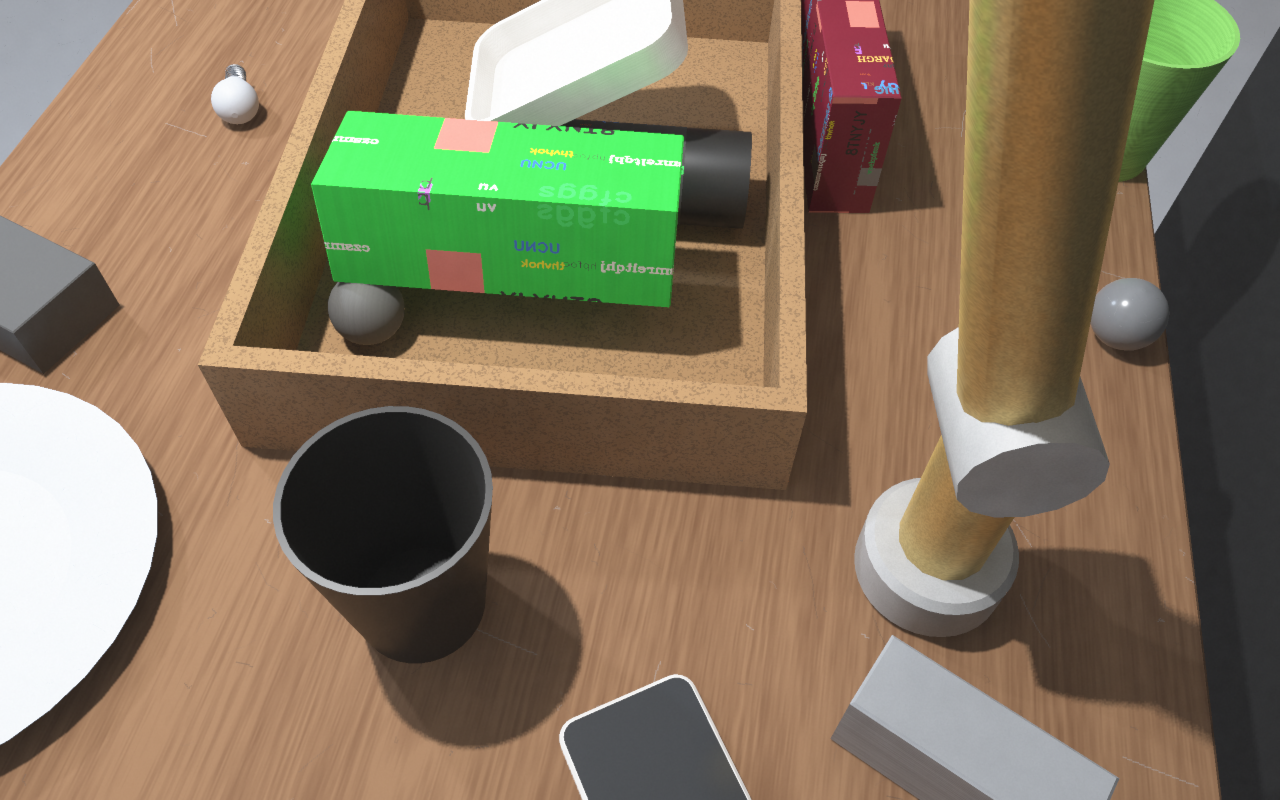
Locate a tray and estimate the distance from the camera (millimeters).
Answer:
(568, 51), 657 millimeters

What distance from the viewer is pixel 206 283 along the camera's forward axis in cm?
64.4

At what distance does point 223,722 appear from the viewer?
0.490m

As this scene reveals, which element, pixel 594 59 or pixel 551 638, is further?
pixel 594 59

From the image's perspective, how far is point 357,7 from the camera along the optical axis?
2.246ft

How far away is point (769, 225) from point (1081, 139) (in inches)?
14.78

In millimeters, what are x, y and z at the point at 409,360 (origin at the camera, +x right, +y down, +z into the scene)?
(-115, -20, 521)

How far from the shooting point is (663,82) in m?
0.760

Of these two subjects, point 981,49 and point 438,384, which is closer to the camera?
point 981,49

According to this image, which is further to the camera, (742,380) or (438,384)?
(742,380)

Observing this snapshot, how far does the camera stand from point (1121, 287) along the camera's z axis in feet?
1.990

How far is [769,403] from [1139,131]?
34.9cm

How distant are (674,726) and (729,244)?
31.3 centimetres

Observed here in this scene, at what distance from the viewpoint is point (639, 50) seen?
579 mm

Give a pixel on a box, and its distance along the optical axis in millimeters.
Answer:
[845,102], 617 millimeters

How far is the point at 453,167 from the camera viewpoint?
554 millimetres

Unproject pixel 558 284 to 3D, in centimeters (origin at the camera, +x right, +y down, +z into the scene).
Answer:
(-4.5, -6.4, 57.7)

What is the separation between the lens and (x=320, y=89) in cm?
63.7

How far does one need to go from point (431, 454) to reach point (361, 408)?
0.247ft
